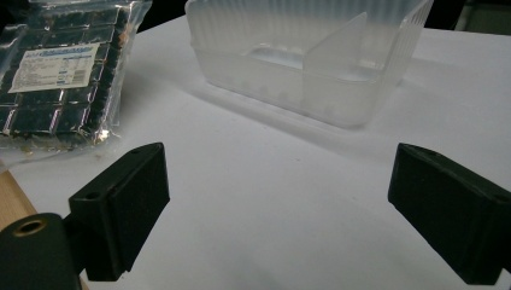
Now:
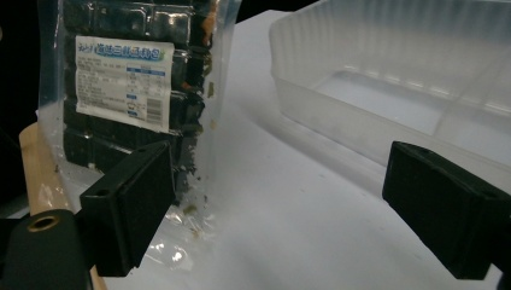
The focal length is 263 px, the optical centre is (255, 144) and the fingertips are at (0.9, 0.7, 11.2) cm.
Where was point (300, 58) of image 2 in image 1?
[218, 34]
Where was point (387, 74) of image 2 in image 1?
[293, 47]
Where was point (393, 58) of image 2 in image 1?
[295, 36]
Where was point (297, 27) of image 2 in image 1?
[211, 9]
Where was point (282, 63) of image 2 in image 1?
[201, 38]
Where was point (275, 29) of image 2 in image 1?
[191, 8]
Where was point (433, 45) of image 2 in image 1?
[319, 22]
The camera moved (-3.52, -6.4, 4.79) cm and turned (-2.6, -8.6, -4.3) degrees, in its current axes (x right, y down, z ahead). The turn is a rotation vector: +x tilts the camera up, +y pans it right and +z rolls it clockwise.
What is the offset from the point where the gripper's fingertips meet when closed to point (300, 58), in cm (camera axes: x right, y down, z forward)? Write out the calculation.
Match in image 1: (218, 34)
Lens distortion: small
Corrected for the turn = (218, 34) rotated by (2.6, 8.6, 4.3) degrees = (266, 20)
Shift in y = 20 - 58 = -38 px
Pixels from centre = 20 - 144 = -124 px
Depth = (focal length * move down - pixels from centre * move ahead) / shift = (263 * (-6.4) - (-124) * 4.79) / (-38) = (-1683.2 - (-593.96)) / (-38) = -1089.24 / (-38) = 28.7 cm
Right of the camera = (x - centre x) * depth / focal length = (300 - 255) * 28.7 / 263 = 4.9 cm
Down from the camera = (y - centre y) * depth / focal length = (58 - 144) * 28.7 / 263 = -9.4 cm
Offset = (right, down, depth) - fingertips = (4.9, -9.4, 28.7) - (0.9, 0.7, 11.2) = (4.0, -10.1, 17.5) cm
Between the fingers? no
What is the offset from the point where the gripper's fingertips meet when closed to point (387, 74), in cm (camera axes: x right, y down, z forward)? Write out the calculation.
Match in image 1: (293, 47)
Lens distortion: small
Corrected for the turn = (293, 47) rotated by (2.6, 8.6, 4.3) degrees = (344, 34)
Shift in x = 344 - 387 = -43 px
Pixels from centre = 344 - 255 = 89 px
Depth = (focal length * move right - pixels from centre * move ahead) / shift = (263 * (-3.52) - 89 * 4.79) / (-43) = (-925.76 - 426.31) / (-43) = -1352.07 / (-43) = 31.4 cm
Right of the camera ≈ 15.9 cm
Down from the camera ≈ -8.5 cm
Offset = (right, down, depth) - fingertips = (15.9, -8.5, 31.4) - (0.9, 0.7, 11.2) = (15.0, -9.2, 20.2) cm
Between the fingers? no
